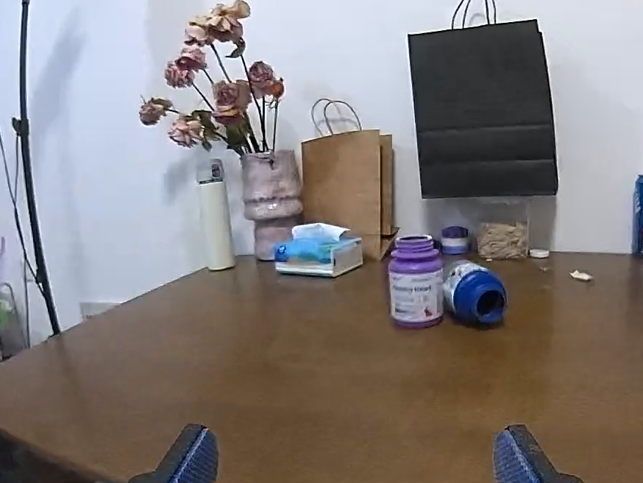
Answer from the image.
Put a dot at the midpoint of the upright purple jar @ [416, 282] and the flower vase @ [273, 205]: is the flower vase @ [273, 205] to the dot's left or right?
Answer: Left.
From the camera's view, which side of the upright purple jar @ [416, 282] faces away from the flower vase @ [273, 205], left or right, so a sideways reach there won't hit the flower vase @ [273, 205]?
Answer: Right.
